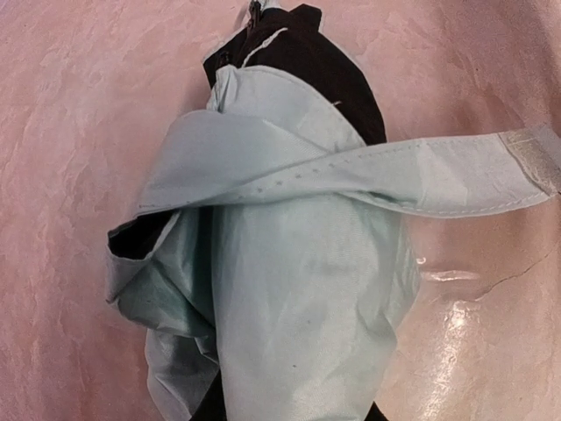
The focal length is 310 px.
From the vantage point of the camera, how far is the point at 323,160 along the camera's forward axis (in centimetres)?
6.2

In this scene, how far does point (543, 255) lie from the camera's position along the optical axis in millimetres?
114

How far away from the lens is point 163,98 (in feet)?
0.48

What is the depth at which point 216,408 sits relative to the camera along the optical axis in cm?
5.8

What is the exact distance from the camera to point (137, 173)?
0.14 metres

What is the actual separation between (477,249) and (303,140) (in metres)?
0.10

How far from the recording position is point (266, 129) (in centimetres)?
6.2

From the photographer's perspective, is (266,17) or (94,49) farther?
(94,49)

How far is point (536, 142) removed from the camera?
0.08 meters

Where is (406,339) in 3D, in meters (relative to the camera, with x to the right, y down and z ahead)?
(0.052, 0.053, 0.114)

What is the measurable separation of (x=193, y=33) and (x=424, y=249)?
16.7 centimetres

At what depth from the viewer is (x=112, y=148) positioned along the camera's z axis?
14.4 cm

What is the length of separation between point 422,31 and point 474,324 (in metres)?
0.16

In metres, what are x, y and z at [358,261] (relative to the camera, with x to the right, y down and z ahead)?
(0.016, 0.010, 0.062)

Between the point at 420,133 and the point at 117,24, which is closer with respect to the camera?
the point at 420,133

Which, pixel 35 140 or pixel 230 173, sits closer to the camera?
pixel 230 173

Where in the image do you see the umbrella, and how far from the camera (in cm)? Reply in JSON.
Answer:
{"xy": [298, 290], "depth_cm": 5.6}
